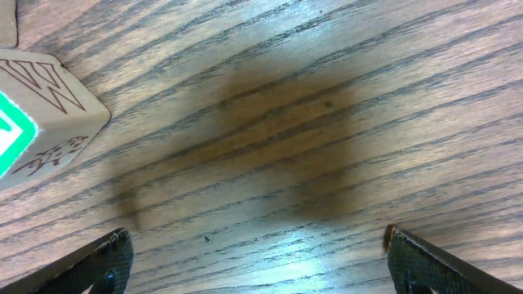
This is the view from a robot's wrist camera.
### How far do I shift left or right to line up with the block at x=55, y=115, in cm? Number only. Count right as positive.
-5.7

